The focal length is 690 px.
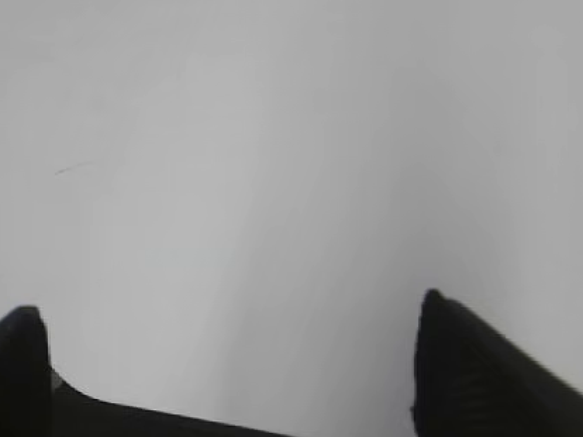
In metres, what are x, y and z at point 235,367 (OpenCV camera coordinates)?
(-0.029, 0.078, 0.362)

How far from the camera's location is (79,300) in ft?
1.21

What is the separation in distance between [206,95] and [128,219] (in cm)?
8.9

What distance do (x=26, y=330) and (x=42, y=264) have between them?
0.936 feet

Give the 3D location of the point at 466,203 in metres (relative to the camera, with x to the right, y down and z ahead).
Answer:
(0.098, -0.008, 0.397)

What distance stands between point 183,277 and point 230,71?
0.429ft

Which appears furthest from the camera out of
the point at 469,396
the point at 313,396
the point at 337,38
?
the point at 337,38

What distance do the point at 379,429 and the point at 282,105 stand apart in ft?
0.62

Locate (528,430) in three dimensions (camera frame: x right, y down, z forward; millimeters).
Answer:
(28, 26, 87)

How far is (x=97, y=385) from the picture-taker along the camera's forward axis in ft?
1.17

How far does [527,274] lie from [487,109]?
0.10m

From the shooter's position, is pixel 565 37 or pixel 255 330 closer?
pixel 255 330

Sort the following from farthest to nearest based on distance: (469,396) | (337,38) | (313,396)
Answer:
(337,38)
(313,396)
(469,396)

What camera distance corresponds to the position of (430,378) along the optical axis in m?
0.12

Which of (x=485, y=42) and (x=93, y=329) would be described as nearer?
(x=93, y=329)

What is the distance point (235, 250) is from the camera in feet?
1.25

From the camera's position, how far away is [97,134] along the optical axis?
40.0cm

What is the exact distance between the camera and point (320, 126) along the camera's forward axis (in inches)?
16.08

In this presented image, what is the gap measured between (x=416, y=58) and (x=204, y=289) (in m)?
0.19

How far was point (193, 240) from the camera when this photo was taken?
0.38 meters

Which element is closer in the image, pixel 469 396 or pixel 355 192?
pixel 469 396

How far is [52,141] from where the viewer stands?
398 mm

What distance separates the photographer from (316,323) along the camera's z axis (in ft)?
1.22
